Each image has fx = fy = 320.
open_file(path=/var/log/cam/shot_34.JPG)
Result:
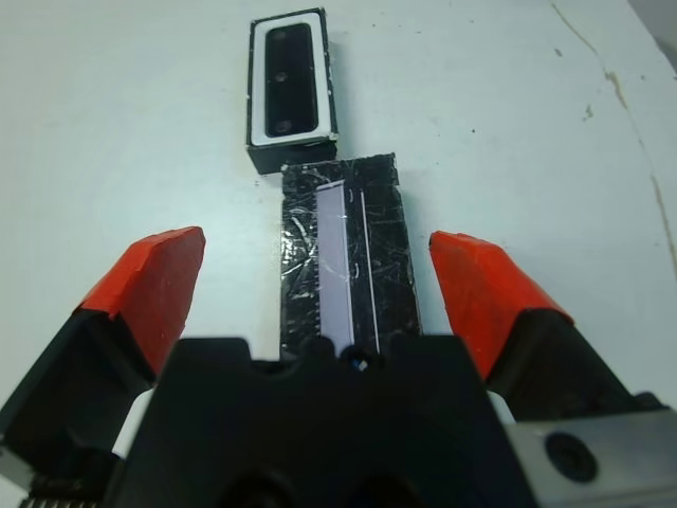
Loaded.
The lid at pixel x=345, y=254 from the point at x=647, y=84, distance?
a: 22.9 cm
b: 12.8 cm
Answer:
a
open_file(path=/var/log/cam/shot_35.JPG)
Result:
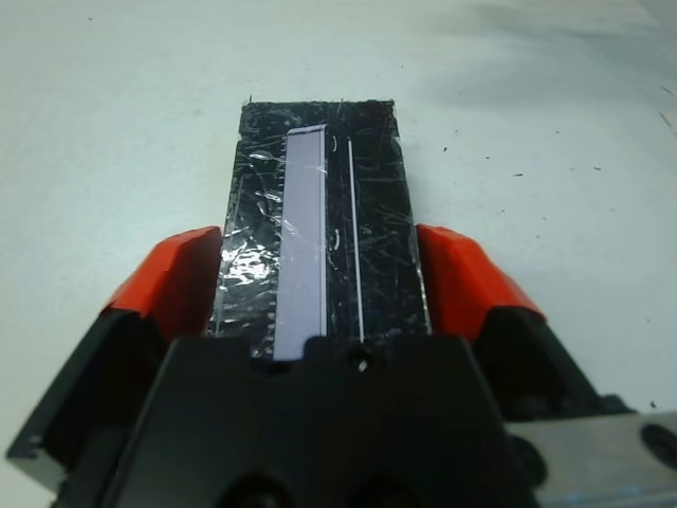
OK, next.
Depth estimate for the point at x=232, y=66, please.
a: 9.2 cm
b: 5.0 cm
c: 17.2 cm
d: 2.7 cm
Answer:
c
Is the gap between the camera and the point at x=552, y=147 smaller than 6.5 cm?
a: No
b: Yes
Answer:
a
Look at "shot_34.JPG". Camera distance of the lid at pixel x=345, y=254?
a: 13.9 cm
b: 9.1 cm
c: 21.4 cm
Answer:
a
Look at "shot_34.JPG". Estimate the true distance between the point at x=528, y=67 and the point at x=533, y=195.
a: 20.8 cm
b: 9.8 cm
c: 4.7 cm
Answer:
b
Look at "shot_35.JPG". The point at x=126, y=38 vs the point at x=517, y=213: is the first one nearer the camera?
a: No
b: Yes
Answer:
a
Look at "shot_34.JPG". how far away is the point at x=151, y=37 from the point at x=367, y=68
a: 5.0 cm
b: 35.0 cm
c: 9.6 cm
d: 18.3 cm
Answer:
d
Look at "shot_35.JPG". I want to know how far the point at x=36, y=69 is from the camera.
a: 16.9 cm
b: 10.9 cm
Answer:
a
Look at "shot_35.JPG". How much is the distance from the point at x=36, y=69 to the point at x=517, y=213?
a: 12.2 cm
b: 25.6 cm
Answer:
b
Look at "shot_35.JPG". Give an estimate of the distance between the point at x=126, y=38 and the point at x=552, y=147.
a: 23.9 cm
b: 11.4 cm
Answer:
a
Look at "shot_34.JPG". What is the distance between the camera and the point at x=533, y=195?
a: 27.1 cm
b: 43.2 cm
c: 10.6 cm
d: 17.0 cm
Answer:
d
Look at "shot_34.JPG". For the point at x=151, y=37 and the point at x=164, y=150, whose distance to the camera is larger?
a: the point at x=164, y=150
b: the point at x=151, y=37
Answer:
b
